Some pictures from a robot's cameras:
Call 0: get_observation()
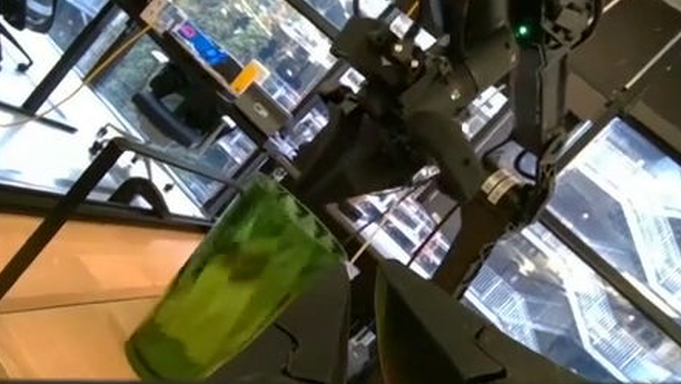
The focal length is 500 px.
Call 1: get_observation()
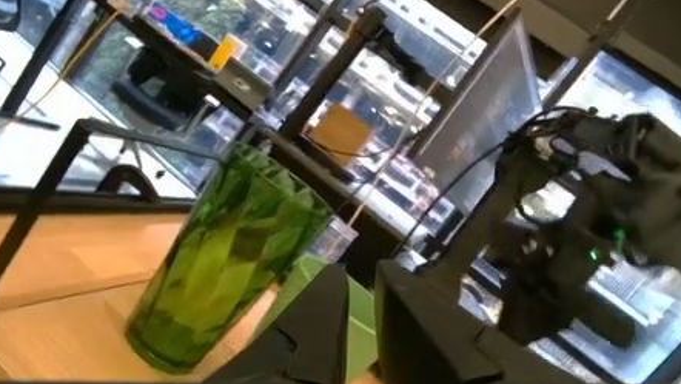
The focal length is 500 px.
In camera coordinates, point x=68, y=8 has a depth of two thousand eight hundred two millimetres.
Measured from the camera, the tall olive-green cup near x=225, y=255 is three hundred thirty-five millimetres away.
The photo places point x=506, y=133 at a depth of one thousand three hundred ninety-four millimetres.
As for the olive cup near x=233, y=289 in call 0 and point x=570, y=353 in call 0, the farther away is point x=570, y=353 in call 0.
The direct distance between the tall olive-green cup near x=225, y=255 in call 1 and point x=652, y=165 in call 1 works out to four hundred sixteen millimetres.
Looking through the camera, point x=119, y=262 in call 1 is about four hundred ninety-five millimetres away.
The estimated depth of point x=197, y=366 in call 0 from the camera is three hundred forty-nine millimetres.
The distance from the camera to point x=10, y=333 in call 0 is two hundred seventy-seven millimetres.
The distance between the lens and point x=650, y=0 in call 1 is three thousand one hundred eighty millimetres.
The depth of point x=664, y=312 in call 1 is three thousand two hundred eighty-eight millimetres.
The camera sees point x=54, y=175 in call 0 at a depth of two thousand six hundred forty-two millimetres.
